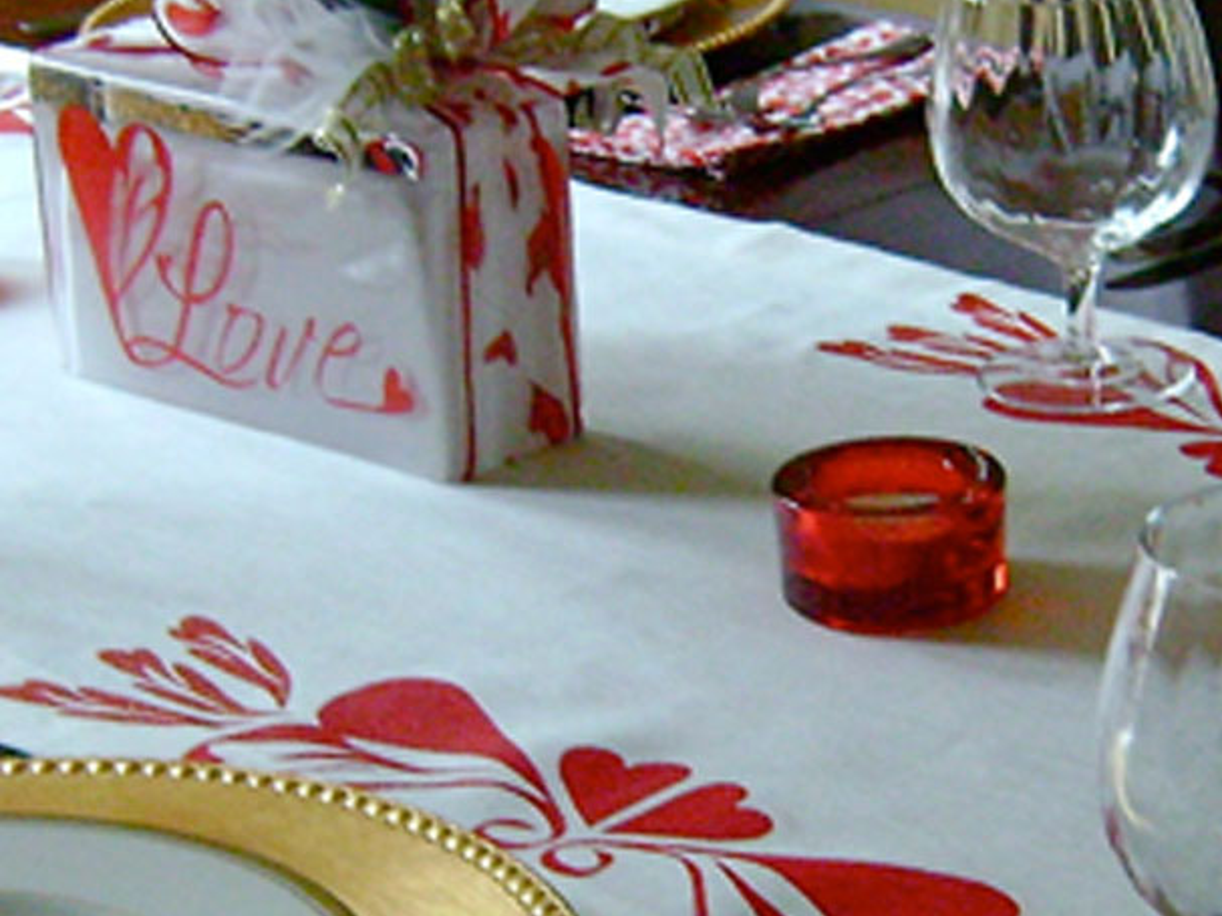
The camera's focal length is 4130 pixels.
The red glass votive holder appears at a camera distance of 1.32 m.
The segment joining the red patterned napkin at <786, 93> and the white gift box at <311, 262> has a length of 0.40 m.
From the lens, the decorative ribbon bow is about 1.42 m away.
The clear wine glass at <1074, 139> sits 1.47 m from the camera.
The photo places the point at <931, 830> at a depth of 1.20 m.
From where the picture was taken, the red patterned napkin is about 1.80 m away.
